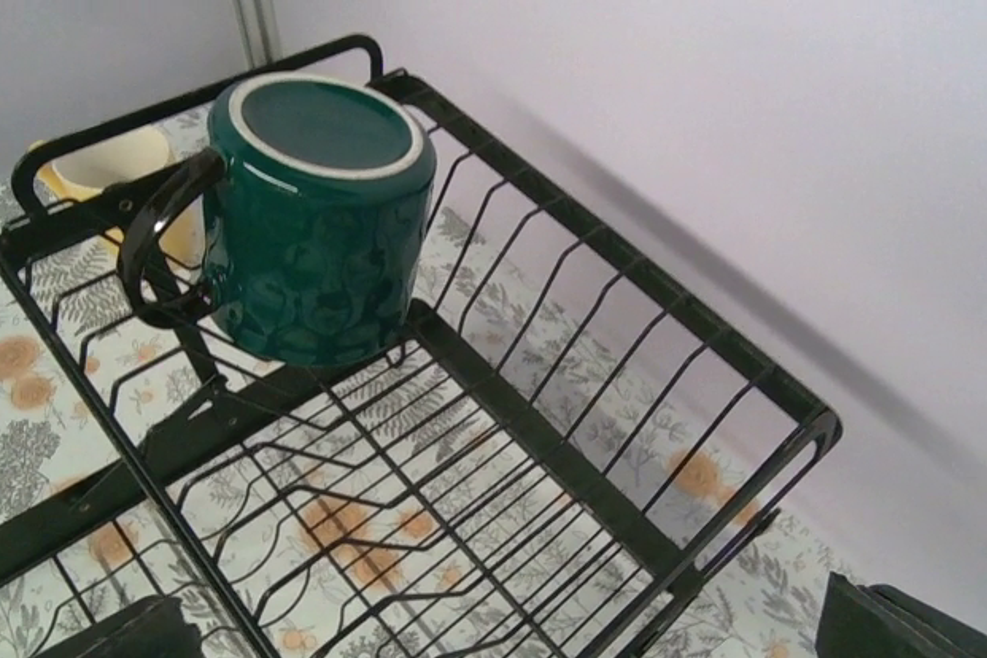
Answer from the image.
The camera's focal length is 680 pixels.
Do you know how wide the dark green glazed ceramic mug near (x=307, y=175) is? Reply in plain English. Answer: Measured across, the dark green glazed ceramic mug near (x=307, y=175) comes to 91 millimeters.
Which object lies further away from the lens, the tan-beige cup near (x=126, y=158) or the dark green glazed ceramic mug near (x=307, y=175)? Reply in plain English. Answer: Of the two, the tan-beige cup near (x=126, y=158) and the dark green glazed ceramic mug near (x=307, y=175), the farther is the tan-beige cup.
Tell me how far into the scene the rack near (x=429, y=565) sits, measured from the camera. Reply in plain English. Answer: The distance from the camera to the rack near (x=429, y=565) comes out to 458 millimeters.
